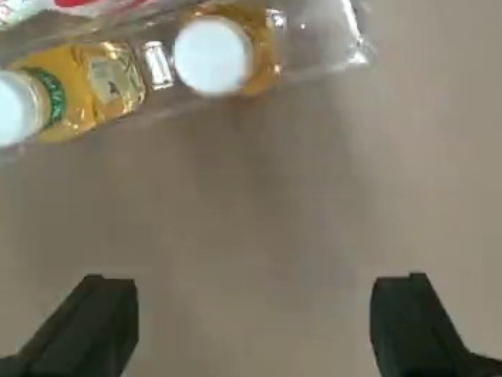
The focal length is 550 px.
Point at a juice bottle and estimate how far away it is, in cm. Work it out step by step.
Pixel: (59, 93)
Edges: (33, 54), (65, 139)
Apparent size = sqrt((65 - 33)**2 + (139 - 54)**2) = 91 px
True size ~ 5.7 cm
Distance = focal length * true size / apparent size = 550 * 5.7 / 91 = 34.5 cm
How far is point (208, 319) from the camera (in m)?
0.48
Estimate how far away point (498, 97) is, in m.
0.44
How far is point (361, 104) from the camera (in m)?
0.45
